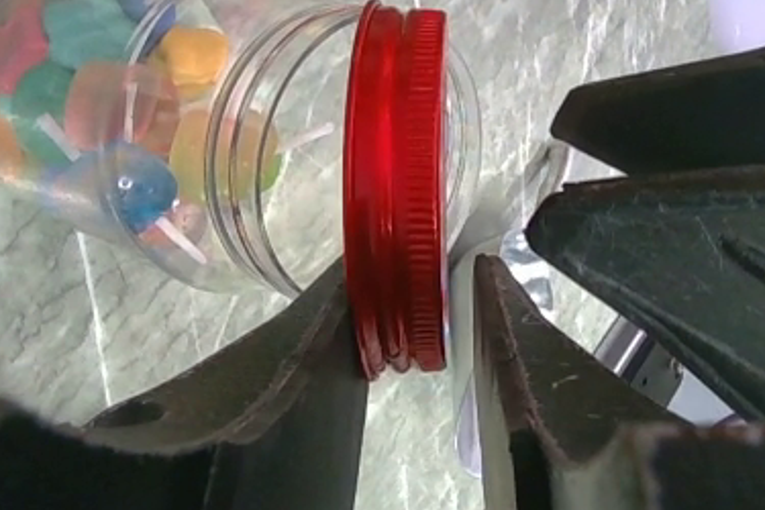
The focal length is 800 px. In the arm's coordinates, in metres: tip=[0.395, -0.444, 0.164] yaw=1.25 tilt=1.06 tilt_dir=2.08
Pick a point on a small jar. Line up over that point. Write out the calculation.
Small jar: at (160, 105)
Going straight down, the gripper lands at: (222, 212)
Offset right in the picture ≈ -0.007 m
Offset up in the picture ≈ 0.025 m
Picture right, in the arm's axes = (cos(yaw), sin(yaw)) = (cos(1.25), sin(1.25)) = (0.315, 0.949)
Picture up, in the arm's axes = (-sin(yaw), cos(yaw)) = (-0.949, 0.315)
Move = offset right × picture right + offset up × picture up = -0.007 × (0.315, 0.949) + 0.025 × (-0.949, 0.315) = (-0.026, 0.001) m
Target = tip + move = (0.395, -0.444) + (-0.026, 0.001) = (0.369, -0.443) m
Distance to move = √((-0.026)² + 0.001²) = 0.026 m
Lined up before moving (within 0.02 m)? 0.026 ≥ 0.02, so no
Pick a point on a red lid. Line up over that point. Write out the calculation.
Red lid: at (396, 239)
Going straight down, the gripper lands at: (222, 212)
Offset right in the picture ≈ -0.027 m, ignoring height (the point only appears right of the landing spot because of the viewpoint)
Offset up in the picture ≈ 0.014 m, ignoring height (the point only appears below the landing spot because of the viewpoint)
Picture right, in the arm's axes = (cos(yaw), sin(yaw)) = (cos(1.25), sin(1.25)) = (0.315, 0.949)
Picture up, in the arm's axes = (-sin(yaw), cos(yaw)) = (-0.949, 0.315)
Move = offset right × picture right + offset up × picture up = -0.027 × (0.315, 0.949) + 0.014 × (-0.949, 0.315) = (-0.022, -0.021) m
Target = tip + move = (0.395, -0.444) + (-0.022, -0.021) = (0.373, -0.465) m
Distance to move = √((-0.022)² + (-0.021)²) = 0.030 m
Lined up before moving (within 0.02 m)? 0.030 ≥ 0.02, so no
